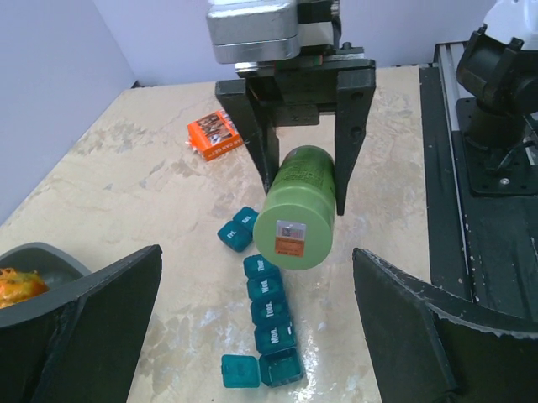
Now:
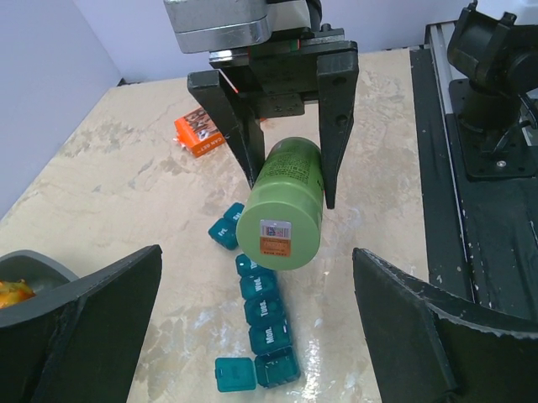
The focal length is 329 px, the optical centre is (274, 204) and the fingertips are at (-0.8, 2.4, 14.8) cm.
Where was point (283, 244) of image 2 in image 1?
[297, 245]
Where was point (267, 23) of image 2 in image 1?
[298, 41]
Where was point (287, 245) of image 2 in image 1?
[300, 246]
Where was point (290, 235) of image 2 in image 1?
[304, 237]
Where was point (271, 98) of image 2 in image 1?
[290, 108]
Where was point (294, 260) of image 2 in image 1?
[306, 261]
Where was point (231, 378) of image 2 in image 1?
[236, 375]
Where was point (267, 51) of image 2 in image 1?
[292, 65]
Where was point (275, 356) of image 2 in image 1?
[279, 356]
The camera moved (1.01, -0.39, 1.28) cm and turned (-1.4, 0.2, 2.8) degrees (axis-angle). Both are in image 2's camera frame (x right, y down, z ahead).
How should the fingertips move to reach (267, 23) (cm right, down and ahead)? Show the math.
Same point in image 1: (298, 41)
Lens distortion: small
Corrected for the turn = (298, 41) rotated by (1.4, -0.2, -2.8) degrees = (289, 30)
Parallax in x = 289 - 267 = 22 px
Pixels from centre = 289 - 274 = 15 px
Depth = (focal length · move right - pixels from centre · move ahead) / parallax = (329 · 1.01 - 15 · 1.28) / 22 = (332.29 - 19.2) / 22 = 313.09 / 22 = 14.2 cm
Right of the camera = (x - centre x) · depth / focal length = (267 - 274) · 14.2 / 329 = -0.3 cm
Down from the camera = (y - centre y) · depth / focal length = (23 - 204) · 14.2 / 329 = -7.8 cm
Offset = (right, down, depth) - fingertips = (-0.3, -7.8, 14.2) - (-0.8, 2.4, 14.8) = (0.5, -10.2, -0.6) cm
Between the fingers? no
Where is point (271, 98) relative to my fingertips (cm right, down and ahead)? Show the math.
Same point in image 1: (290, 108)
Lens distortion: small
Corrected for the turn = (290, 108) rotated by (1.4, -0.2, -2.8) degrees = (284, 99)
Parallax in x = 284 - 271 = 13 px
Pixels from centre = 284 - 274 = 10 px
Depth = (focal length · move right - pixels from centre · move ahead) / parallax = (329 · 1.01 - 10 · 1.28) / 13 = (332.29 - 12.8) / 13 = 319.49 / 13 = 24.6 cm
Right of the camera = (x - centre x) · depth / focal length = (271 - 274) · 24.6 / 329 = -0.2 cm
Down from the camera = (y - centre y) · depth / focal length = (98 - 204) · 24.6 / 329 = -7.9 cm
Offset = (right, down, depth) - fingertips = (-0.2, -7.9, 24.6) - (-0.8, 2.4, 14.8) = (0.6, -10.3, 9.8) cm
Between the fingers? no
